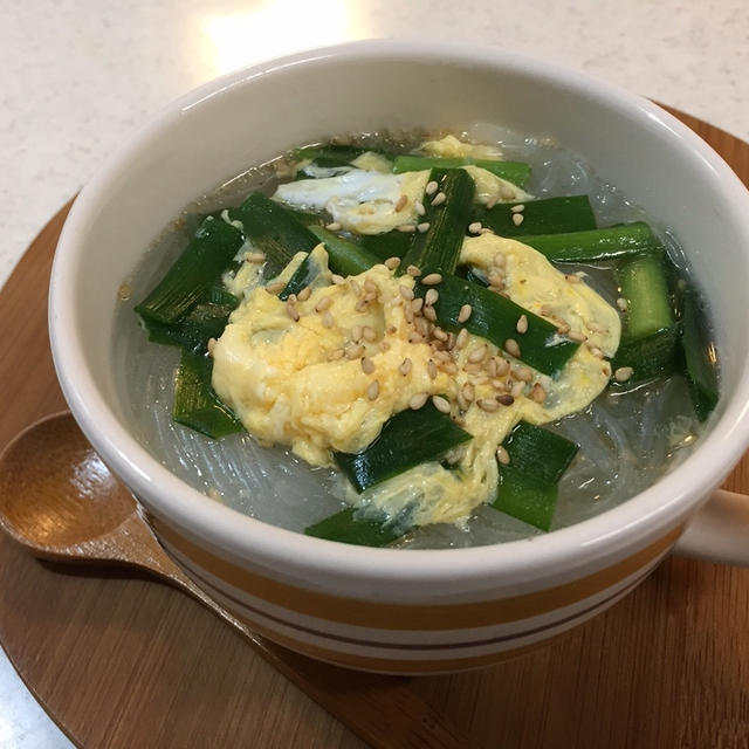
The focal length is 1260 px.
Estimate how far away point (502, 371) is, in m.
0.219
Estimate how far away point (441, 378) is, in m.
0.215
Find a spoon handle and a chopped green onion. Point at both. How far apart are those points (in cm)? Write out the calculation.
Spoon handle: at (169, 568), depth ≈ 23.5 cm
Chopped green onion: at (502, 324), depth ≈ 22.3 cm
Difference in the image plane ≈ 7.6 cm
Depth difference = 23.5 - 22.3 = 1.2 cm
Distance = √(difference in the image plane² + depth difference²) = √(7.6² + 1.2²) = 7.7 cm
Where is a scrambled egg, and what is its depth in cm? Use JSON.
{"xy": [398, 363], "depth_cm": 21.5}
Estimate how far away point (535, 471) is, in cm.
21.6
